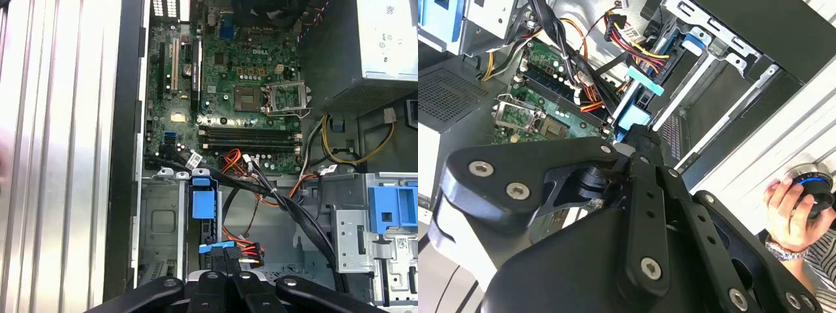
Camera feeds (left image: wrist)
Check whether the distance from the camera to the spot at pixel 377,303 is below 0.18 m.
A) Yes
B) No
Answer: B
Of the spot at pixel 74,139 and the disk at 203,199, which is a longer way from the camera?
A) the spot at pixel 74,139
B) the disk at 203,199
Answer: A
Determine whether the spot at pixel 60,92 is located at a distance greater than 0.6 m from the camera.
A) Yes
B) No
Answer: B
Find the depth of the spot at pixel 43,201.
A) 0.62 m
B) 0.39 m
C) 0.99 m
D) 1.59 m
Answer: B
